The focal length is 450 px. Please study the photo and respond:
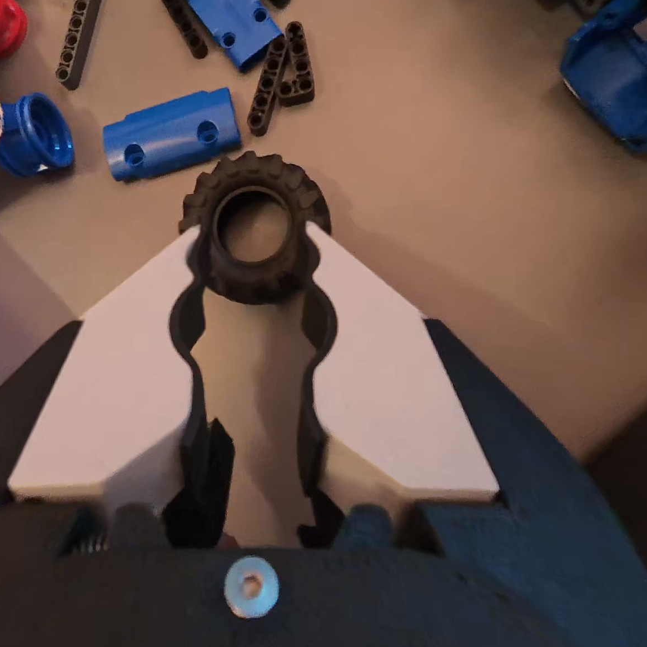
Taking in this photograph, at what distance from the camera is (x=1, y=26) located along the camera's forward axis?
16.6cm

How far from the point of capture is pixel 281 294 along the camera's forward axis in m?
0.162

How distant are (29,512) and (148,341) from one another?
0.035 meters

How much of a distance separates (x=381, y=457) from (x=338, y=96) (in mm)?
155

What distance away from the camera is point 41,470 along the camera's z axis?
0.062m

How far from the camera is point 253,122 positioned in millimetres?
173

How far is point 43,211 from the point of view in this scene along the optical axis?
179 millimetres

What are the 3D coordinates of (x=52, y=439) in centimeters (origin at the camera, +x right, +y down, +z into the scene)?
(-4.2, 1.8, 6.6)

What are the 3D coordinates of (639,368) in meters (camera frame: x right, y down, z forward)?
(0.106, 0.013, 0.178)

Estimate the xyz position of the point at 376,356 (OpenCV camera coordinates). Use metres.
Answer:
(0.009, 0.005, 0.088)

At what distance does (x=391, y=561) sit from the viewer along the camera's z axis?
0.056 metres

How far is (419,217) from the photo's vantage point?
0.178 metres

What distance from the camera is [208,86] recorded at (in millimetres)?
178

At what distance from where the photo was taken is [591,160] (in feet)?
0.579
